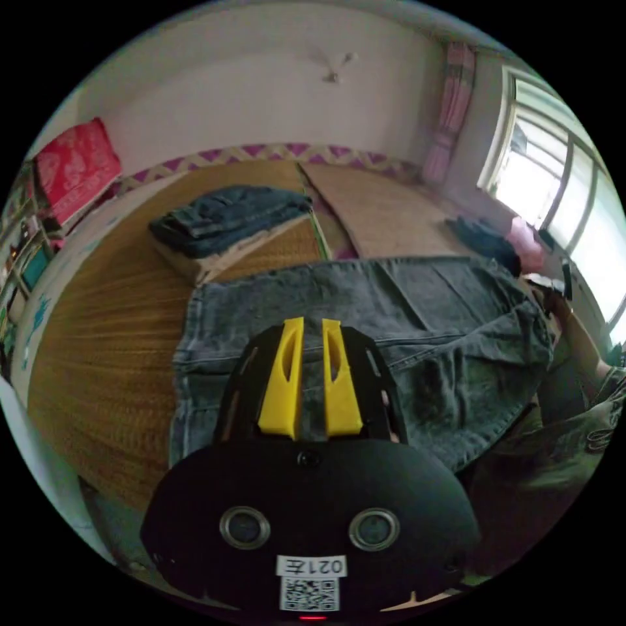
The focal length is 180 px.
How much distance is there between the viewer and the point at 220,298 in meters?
0.306

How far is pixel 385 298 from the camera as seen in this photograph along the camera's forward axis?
380mm

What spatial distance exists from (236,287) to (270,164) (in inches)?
57.28

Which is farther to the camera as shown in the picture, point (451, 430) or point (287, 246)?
point (287, 246)

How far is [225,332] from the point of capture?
272 millimetres

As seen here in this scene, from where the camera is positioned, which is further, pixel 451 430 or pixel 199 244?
pixel 199 244

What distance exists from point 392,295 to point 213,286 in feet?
1.227

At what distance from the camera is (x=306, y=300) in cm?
33.3

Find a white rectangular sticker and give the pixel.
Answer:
[311, 566]

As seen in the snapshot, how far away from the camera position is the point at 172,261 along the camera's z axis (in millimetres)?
325

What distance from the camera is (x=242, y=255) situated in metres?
0.382

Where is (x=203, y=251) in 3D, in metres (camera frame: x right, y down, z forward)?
(-0.224, -0.134, 0.314)

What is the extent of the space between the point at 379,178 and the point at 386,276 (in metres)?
1.470

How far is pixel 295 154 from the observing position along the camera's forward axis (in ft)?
4.503

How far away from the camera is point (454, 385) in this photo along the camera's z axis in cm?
24.7

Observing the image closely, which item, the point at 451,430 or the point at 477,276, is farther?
the point at 477,276

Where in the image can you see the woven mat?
[98,326]

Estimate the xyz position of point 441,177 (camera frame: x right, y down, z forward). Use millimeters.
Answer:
(1335, -1514, 1347)

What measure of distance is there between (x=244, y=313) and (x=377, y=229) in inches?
20.95
